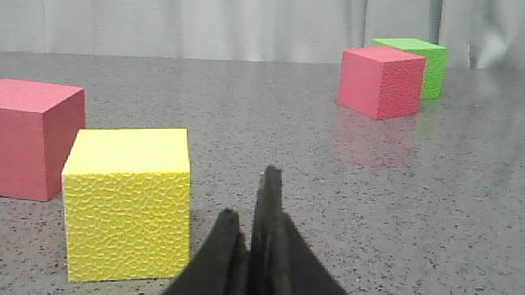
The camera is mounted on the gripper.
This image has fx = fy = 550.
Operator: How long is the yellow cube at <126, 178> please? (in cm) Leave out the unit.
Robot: 8
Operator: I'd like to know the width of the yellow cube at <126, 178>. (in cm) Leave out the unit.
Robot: 6
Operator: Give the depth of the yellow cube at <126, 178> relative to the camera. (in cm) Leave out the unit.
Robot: 27
